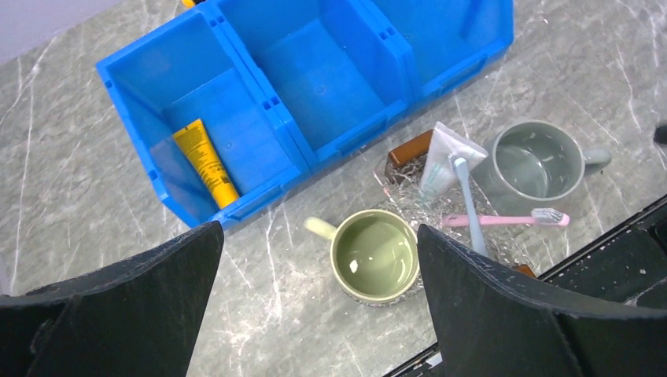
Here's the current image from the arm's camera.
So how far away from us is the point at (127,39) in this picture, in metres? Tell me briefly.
Depth: 0.551m.

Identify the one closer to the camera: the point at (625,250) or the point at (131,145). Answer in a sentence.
It looks like the point at (625,250) is nearer.

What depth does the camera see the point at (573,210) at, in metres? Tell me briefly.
0.419m or so.

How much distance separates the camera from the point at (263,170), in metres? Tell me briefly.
0.465m.

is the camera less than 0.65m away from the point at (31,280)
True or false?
True.

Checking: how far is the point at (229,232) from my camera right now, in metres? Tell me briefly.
Close to 0.451m.

